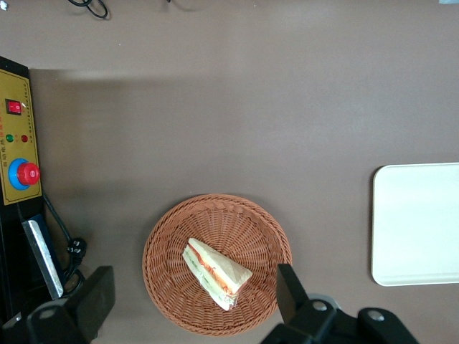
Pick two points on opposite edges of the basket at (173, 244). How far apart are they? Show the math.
Actual size: about 29.3 cm
Opposite edges: (192, 331), (237, 196)
Size in pixels = sqrt((237 - 192)^2 + (331 - 196)^2) = 142 px
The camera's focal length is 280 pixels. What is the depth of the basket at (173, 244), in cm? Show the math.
Distance from the camera = focal length * actual size / size in pixels = 280 * 29.3 / 142 = 57.8 cm
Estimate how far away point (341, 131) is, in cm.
57.8
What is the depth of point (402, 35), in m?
0.559
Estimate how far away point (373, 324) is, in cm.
9.3
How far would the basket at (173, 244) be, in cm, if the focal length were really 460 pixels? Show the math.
Distance from the camera = focal length * actual size / size in pixels = 460 * 29.3 / 142 = 94.9 cm
